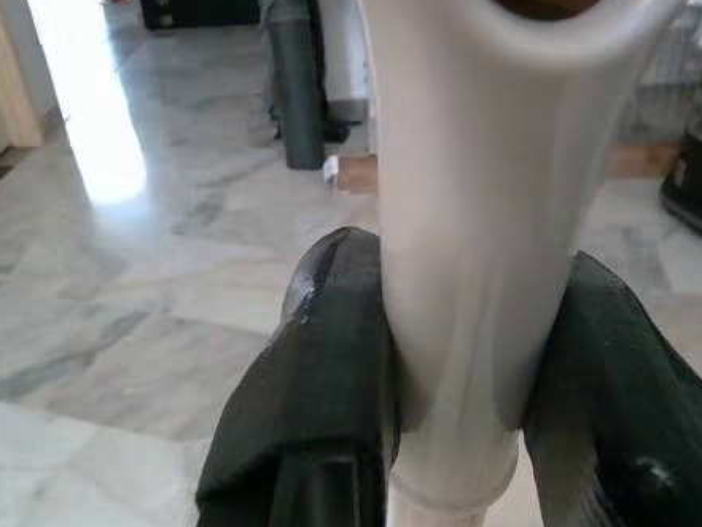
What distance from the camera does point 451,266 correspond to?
6.5 cm

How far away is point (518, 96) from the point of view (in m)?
0.055

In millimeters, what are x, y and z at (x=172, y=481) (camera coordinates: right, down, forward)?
(-269, 330, 1028)

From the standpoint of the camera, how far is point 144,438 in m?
1.100

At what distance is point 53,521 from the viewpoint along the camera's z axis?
39.05 inches

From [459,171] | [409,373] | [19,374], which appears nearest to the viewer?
[459,171]

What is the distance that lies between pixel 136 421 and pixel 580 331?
1157 mm

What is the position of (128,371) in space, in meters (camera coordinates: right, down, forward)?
(-0.407, 0.197, 1.239)

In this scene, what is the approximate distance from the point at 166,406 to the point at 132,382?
99 millimetres

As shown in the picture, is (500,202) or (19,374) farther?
(19,374)

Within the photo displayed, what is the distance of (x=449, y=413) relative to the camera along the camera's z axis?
0.265 ft

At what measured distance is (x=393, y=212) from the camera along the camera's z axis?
0.218 feet

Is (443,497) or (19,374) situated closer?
(443,497)

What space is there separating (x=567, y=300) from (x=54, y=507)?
1096 mm

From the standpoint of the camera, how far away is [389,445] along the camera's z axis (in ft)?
0.232

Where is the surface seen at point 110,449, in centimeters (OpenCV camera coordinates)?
(-38.2, 29.6, 108.7)

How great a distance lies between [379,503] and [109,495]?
1.068 metres

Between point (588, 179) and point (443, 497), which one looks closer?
point (588, 179)

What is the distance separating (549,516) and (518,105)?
0.162 feet

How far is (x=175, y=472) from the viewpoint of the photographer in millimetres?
1042

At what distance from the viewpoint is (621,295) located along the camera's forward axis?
0.079 m

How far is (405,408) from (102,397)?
1209 millimetres

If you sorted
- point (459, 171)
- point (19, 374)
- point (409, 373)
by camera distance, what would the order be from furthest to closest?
point (19, 374), point (409, 373), point (459, 171)
